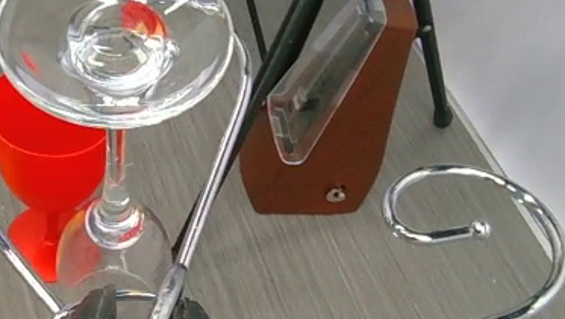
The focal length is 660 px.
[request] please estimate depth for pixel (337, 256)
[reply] Looks like 59.3 cm.
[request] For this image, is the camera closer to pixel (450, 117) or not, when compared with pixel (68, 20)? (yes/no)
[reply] no
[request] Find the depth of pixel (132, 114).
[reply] About 17.9 cm.
